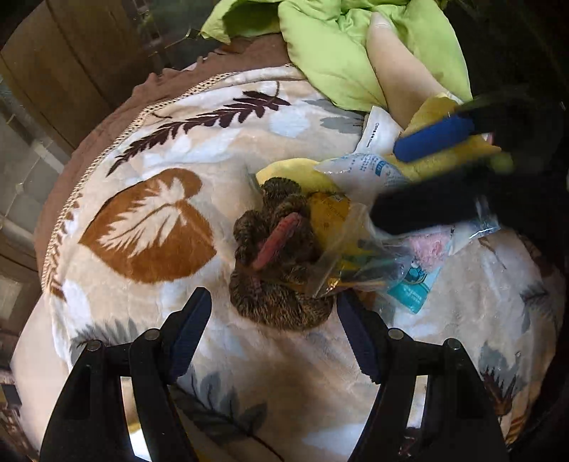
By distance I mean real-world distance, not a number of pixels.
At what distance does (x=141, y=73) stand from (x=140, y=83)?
37 mm

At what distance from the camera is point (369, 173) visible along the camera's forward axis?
0.382 feet

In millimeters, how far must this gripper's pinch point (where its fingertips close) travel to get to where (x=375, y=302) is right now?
72

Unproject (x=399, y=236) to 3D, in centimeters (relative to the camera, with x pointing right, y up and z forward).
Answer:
(4.3, -0.1, 6.5)

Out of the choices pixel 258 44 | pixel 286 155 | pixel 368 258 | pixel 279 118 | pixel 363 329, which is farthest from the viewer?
pixel 258 44

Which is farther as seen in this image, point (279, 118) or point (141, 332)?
point (279, 118)

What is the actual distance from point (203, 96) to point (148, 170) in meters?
0.113

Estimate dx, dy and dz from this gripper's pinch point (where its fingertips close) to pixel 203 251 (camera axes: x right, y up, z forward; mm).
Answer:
(-50, 22, 20)

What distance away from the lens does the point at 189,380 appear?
0.403 ft

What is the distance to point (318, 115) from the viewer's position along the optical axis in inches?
8.19

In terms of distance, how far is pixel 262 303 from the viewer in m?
0.106

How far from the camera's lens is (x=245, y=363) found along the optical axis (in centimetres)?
12.6

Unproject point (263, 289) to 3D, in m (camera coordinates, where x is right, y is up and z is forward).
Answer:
(-0.005, -0.028, 0.105)

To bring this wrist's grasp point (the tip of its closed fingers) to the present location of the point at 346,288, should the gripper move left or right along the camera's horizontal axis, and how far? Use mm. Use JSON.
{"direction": "right", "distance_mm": 36}

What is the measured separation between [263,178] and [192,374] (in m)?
0.152

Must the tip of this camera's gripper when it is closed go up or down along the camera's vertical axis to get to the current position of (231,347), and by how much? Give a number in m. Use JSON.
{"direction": "down", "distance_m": 0.041}

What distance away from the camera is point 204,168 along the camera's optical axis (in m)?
0.173

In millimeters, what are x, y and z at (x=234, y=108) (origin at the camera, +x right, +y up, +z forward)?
(-44, 141, 218)

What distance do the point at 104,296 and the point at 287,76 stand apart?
31.4 centimetres

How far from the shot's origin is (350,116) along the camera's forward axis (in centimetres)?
20.7

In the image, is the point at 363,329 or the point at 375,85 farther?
the point at 375,85

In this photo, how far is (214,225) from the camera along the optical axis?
15.3cm

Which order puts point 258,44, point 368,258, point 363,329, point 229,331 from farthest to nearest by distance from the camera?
1. point 258,44
2. point 229,331
3. point 368,258
4. point 363,329

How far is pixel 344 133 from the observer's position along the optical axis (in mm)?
197

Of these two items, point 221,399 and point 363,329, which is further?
point 221,399

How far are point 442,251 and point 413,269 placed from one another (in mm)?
24

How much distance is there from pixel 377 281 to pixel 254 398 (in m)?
0.109
